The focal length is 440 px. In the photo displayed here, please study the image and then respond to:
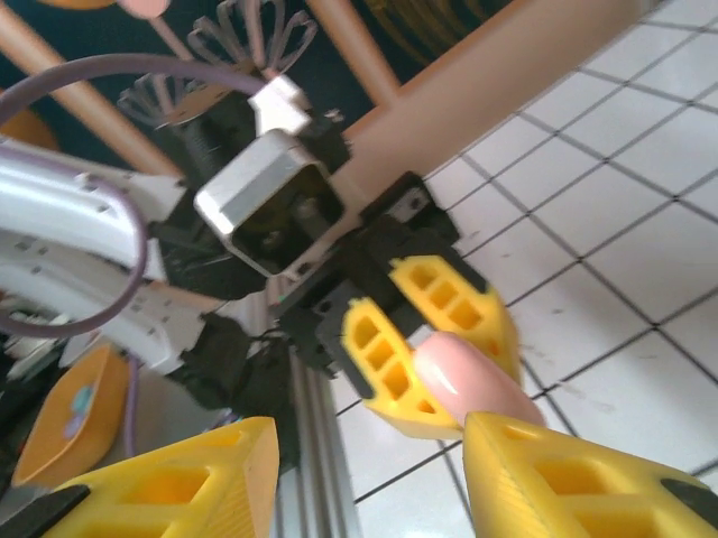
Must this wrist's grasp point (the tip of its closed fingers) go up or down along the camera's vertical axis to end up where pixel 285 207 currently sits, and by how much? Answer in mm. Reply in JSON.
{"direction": "up", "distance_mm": 57}

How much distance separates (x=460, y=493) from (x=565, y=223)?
291 millimetres

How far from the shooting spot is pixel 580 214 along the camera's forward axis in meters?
0.463

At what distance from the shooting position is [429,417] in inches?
5.97

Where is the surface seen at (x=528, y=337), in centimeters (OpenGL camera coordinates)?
(15.8, -6.0, -40.9)

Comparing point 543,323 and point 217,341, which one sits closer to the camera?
point 543,323

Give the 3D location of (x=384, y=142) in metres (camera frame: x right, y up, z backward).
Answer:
(0.041, 0.212, -0.718)

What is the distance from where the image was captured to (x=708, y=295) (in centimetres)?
34.1

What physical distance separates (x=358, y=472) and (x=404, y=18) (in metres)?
0.597

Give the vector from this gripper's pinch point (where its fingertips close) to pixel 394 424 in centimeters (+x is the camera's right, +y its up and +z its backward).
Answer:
(1.1, -2.2, -7.3)

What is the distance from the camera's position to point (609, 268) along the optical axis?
0.405m

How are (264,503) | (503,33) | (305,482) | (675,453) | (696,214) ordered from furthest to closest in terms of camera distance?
(503,33), (305,482), (696,214), (675,453), (264,503)

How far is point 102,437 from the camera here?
2.326ft

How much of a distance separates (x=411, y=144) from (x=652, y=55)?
33.9cm

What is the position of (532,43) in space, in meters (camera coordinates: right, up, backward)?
(0.268, 0.356, -0.678)

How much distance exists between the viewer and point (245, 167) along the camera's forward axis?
0.491 feet

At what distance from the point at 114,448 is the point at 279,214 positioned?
2.446 ft

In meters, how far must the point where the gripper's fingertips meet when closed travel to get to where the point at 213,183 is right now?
0.102

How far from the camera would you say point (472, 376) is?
128 millimetres

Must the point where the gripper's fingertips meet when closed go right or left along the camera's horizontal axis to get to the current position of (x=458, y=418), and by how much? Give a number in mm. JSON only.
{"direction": "right", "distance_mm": 28}

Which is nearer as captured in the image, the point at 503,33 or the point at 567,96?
the point at 567,96

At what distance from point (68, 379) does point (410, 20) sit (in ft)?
3.049

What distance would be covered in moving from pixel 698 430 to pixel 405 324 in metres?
0.228

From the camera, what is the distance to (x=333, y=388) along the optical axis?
1.692 ft

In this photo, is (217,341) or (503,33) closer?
(217,341)

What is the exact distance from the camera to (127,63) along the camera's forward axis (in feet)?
0.597

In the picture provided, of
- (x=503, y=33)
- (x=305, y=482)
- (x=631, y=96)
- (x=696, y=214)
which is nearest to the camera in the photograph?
(x=696, y=214)
